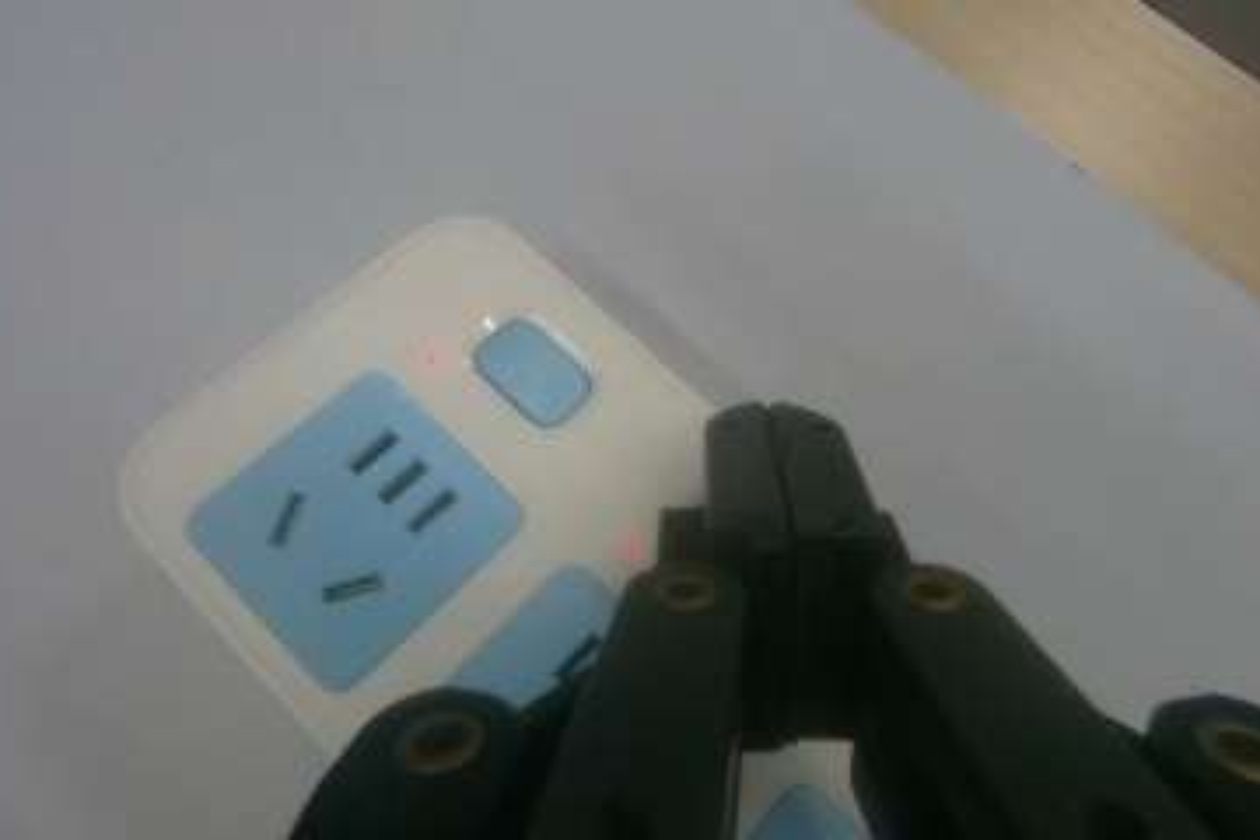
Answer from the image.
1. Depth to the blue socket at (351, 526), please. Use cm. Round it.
I'd say 11 cm.
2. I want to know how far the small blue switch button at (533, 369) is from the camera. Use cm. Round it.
About 12 cm from the camera.
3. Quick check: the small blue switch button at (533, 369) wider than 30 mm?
No.
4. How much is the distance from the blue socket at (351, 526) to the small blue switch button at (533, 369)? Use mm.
34 mm or so.
